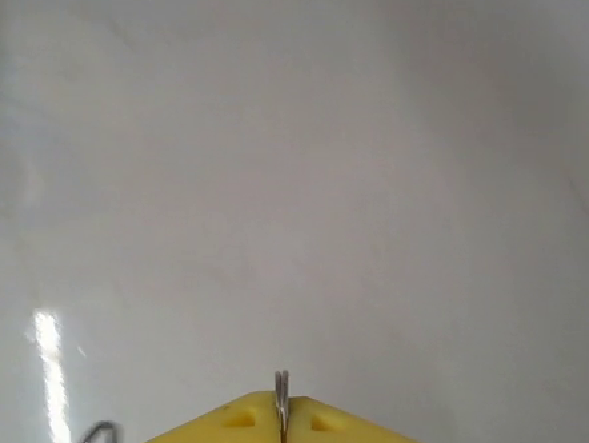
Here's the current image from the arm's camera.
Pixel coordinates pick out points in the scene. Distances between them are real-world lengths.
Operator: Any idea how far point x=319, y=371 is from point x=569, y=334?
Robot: Around 15.2 cm, point to point.
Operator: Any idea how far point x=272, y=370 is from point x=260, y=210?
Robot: Around 10.6 cm, point to point.
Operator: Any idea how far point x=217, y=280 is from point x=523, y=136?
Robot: Around 23.6 cm, point to point.
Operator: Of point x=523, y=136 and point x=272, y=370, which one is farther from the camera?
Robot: The farther one is point x=523, y=136.
